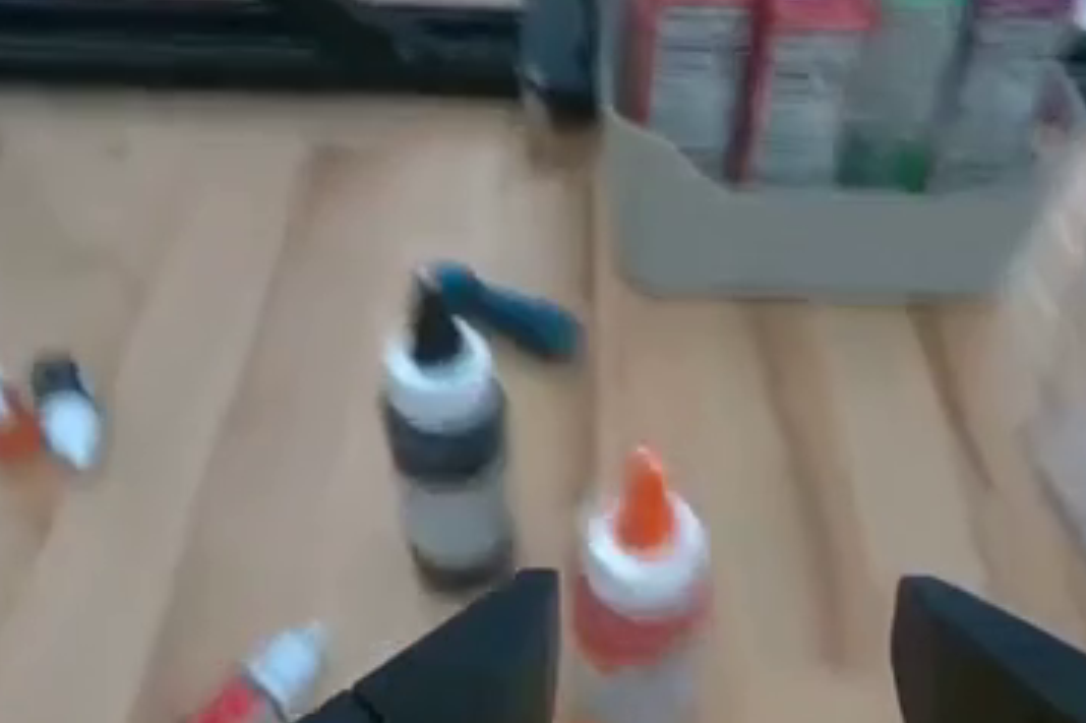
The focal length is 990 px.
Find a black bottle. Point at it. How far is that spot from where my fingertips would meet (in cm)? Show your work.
Where the fingertips would meet: pixel (750, 607), depth: about 10.9 cm
Black bottle: pixel (440, 385), depth: about 25.6 cm
Ahead = object depth - fingertip depth = 25.6 - 10.9 = 14.7 cm
Right of the fingertips: about -6.6 cm
Down from the fingertips: about -3.2 cm
Total distance = sqrt(ahead^2 + right^2 + down^2) = sqrt(14.7^2 + (-6.6)^2 + (-3.2)^2) = 16.4 cm
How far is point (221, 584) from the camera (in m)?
0.319
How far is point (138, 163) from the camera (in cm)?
46.5
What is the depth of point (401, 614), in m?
0.317
